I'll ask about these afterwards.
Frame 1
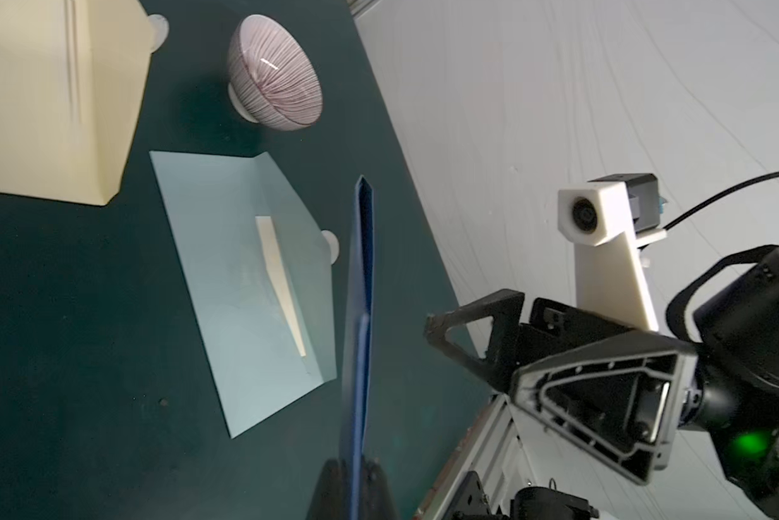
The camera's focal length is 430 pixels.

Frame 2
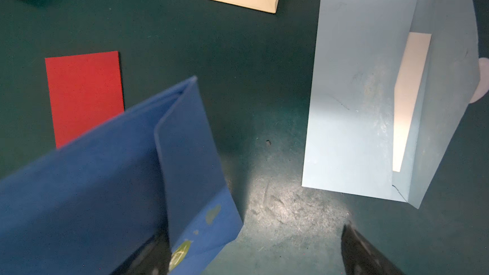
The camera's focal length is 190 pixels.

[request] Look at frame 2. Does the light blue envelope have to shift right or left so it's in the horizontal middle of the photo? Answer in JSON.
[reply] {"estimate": "left"}
